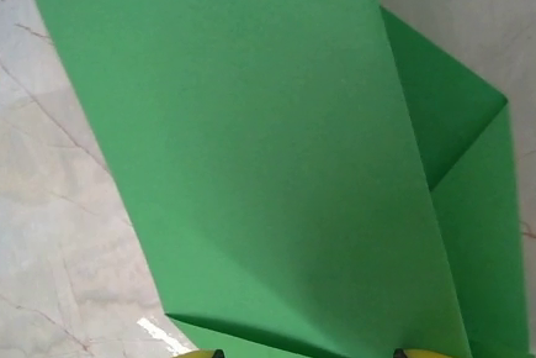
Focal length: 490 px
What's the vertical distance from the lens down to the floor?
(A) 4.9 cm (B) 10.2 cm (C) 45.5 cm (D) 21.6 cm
B

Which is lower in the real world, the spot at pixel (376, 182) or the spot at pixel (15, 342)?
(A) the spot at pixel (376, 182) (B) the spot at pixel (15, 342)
B

